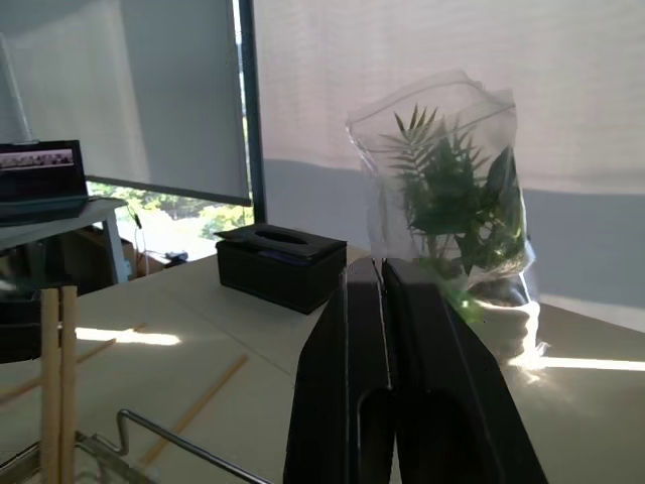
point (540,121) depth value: 68 cm
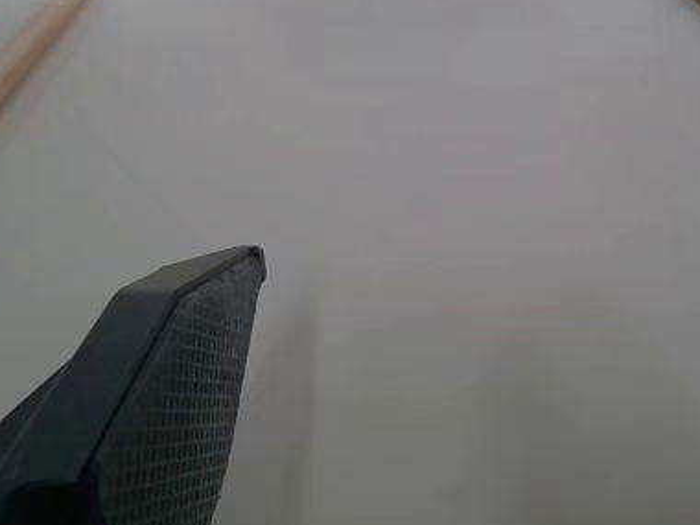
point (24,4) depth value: 22 cm
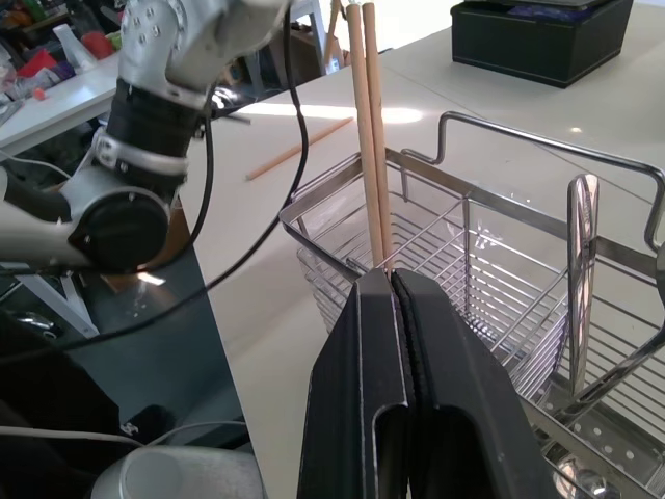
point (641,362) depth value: 17 cm
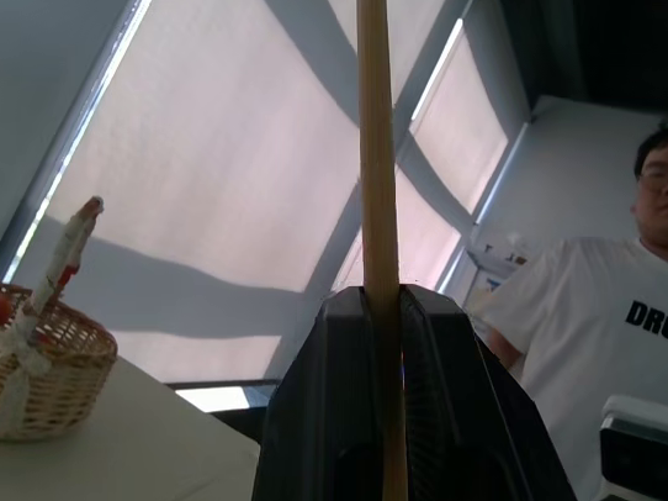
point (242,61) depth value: 123 cm
